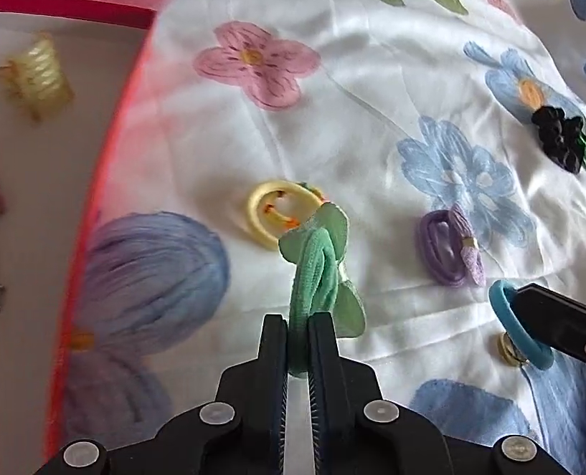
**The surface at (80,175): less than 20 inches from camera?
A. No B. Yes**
B.

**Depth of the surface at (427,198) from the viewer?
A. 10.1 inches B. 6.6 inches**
A.

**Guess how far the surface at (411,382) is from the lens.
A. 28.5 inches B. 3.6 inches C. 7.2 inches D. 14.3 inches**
C.

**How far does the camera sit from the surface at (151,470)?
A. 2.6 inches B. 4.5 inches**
A.

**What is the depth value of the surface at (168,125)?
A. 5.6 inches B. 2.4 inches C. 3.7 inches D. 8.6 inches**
D.

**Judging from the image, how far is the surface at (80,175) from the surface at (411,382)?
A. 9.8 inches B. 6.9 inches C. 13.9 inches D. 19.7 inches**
B.

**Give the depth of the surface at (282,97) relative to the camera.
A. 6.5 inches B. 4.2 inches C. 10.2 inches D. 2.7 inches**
C.

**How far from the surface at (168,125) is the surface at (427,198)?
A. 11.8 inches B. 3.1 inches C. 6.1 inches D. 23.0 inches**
C.

